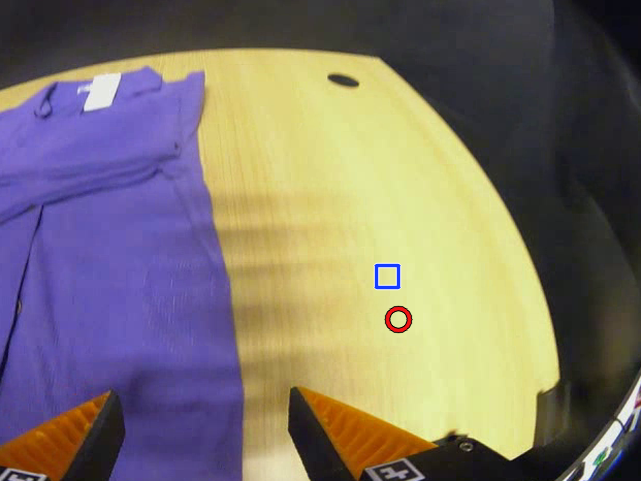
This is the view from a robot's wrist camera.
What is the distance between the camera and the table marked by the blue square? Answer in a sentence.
Measured from the camera, the table marked by the blue square is 292 millimetres away.
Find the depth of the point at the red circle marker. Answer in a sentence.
The point at the red circle marker has a depth from the camera of 270 millimetres.
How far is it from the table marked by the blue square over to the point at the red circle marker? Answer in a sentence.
A string stretched from the table marked by the blue square to the point at the red circle marker would measure 45 millimetres.
